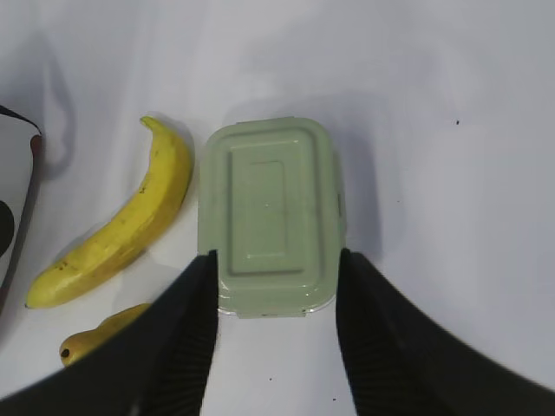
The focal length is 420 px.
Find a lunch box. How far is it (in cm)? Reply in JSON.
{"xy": [267, 213], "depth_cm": 30.4}
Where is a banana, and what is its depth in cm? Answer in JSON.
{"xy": [121, 234], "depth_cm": 34.6}
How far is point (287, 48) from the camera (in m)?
0.412
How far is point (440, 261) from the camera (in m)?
0.327
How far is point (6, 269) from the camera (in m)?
0.384
